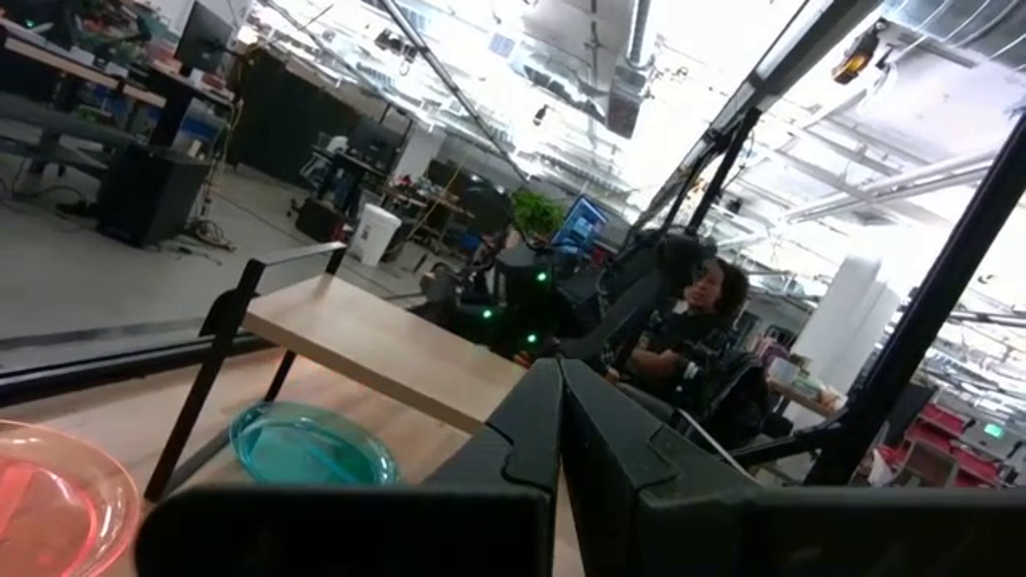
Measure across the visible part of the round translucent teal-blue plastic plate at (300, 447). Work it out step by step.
Physical size ≈ 15.7 cm
Edge pixels: (231, 441), (383, 446)
Size in the image = √((383 - 231)² + (446 - 441)²) = 152 px
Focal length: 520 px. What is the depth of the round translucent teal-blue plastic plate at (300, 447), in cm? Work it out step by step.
Distance from the camera = focal length × physical size / size in the image = 520 × 15.7 / 152 = 53.7 cm
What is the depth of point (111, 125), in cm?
341.0
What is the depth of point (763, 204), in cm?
452.5
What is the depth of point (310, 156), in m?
5.104
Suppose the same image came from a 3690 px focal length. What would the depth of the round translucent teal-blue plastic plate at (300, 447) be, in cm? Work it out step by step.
Distance from the camera = focal length × physical size / size in the image = 3690 × 15.7 / 152 = 381.1 cm
